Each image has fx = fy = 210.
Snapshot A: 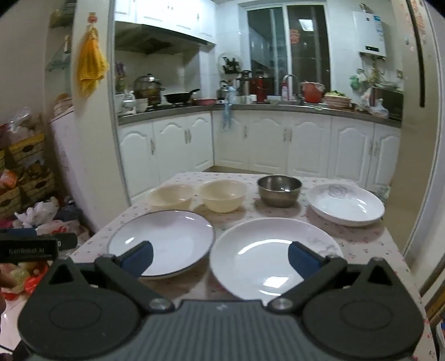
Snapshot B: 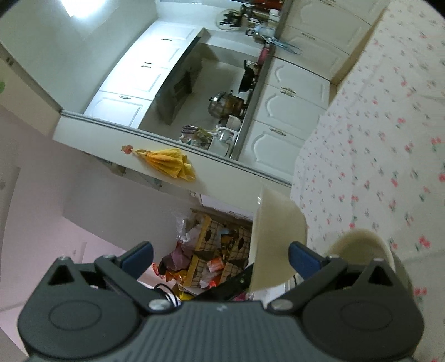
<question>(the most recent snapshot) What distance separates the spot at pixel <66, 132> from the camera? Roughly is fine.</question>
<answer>104 centimeters</answer>
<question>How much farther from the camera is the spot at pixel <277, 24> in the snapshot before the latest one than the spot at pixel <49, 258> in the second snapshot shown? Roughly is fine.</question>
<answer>31 centimeters</answer>
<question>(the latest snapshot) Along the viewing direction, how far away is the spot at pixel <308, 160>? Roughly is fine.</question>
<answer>47 centimeters</answer>
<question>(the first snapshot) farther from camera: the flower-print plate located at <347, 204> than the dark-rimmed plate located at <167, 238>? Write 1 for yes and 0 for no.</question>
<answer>1</answer>
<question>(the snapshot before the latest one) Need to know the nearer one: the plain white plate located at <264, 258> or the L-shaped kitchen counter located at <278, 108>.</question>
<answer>The plain white plate</answer>
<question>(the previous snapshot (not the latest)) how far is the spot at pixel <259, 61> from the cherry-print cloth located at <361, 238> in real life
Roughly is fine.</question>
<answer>233 centimeters</answer>
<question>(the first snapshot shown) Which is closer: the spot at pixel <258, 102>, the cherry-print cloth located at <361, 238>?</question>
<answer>The cherry-print cloth located at <361, 238></answer>
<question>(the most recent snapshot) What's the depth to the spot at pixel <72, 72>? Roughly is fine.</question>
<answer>106 centimeters</answer>
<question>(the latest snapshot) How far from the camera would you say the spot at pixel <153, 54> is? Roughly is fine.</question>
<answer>156 centimeters</answer>
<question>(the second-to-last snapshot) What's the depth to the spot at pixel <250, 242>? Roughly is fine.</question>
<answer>30 centimeters</answer>
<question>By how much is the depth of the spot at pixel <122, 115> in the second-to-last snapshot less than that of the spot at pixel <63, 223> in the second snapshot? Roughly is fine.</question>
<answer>51 centimeters</answer>
